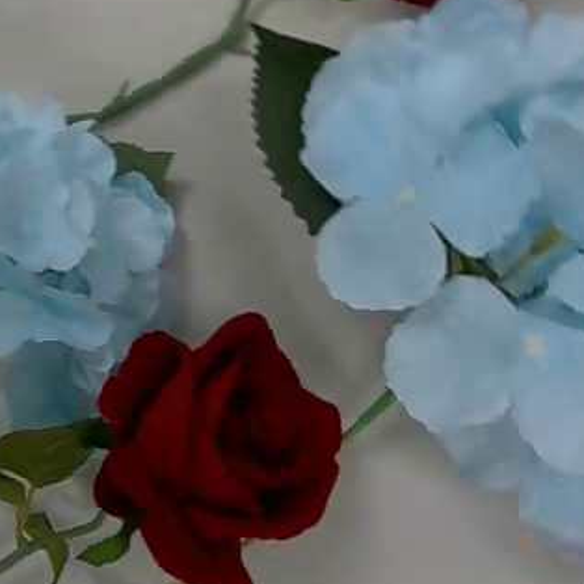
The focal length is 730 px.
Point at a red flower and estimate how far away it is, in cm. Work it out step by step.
Pixel: (216, 449)
Edges: (125, 358), (302, 530)
Size in pixels = sqrt((302 - 125)^2 + (530 - 358)^2) = 247 px
True size ≈ 8.3 cm
Depth = focal length * true size / size in pixels = 730 * 8.3 / 247 = 24.5 cm
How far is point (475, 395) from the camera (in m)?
0.180
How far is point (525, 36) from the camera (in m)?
0.201
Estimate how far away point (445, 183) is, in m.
0.192
